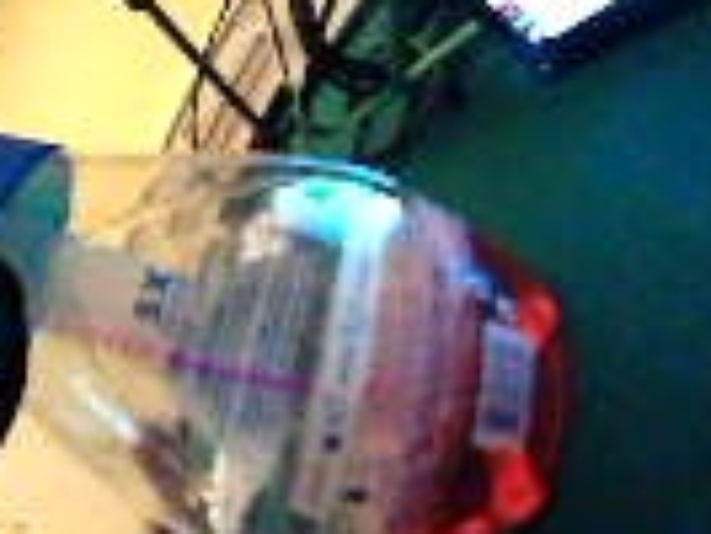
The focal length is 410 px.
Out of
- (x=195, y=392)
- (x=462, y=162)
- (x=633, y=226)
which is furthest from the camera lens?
(x=462, y=162)

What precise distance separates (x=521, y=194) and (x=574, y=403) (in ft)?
0.318

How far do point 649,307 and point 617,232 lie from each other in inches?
1.21

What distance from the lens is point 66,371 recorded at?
0.068m

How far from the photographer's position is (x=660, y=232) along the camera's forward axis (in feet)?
0.341

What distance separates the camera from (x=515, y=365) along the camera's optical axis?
10.3 centimetres

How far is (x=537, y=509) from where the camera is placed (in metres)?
0.104

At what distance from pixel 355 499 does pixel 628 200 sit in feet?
0.412

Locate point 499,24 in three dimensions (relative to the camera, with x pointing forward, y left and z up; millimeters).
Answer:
(158, -61, 111)

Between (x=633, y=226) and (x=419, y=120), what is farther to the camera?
(x=419, y=120)

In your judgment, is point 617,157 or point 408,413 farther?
point 617,157

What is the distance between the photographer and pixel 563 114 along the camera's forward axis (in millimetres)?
162

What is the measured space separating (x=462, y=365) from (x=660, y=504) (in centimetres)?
6.6

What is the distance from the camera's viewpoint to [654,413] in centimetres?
8.6

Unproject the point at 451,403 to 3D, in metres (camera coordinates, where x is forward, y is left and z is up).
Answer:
(0.089, -0.022, -0.032)

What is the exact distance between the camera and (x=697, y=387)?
0.078 meters

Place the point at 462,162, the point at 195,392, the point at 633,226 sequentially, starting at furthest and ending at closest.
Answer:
the point at 462,162
the point at 633,226
the point at 195,392

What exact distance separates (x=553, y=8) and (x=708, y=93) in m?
0.076

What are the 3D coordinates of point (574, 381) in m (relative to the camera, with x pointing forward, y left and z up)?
(0.114, -0.070, -0.036)

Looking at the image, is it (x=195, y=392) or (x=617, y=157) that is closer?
(x=195, y=392)

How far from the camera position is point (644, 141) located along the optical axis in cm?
11.9

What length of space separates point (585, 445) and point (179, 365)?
112 millimetres

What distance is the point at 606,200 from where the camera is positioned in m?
0.127
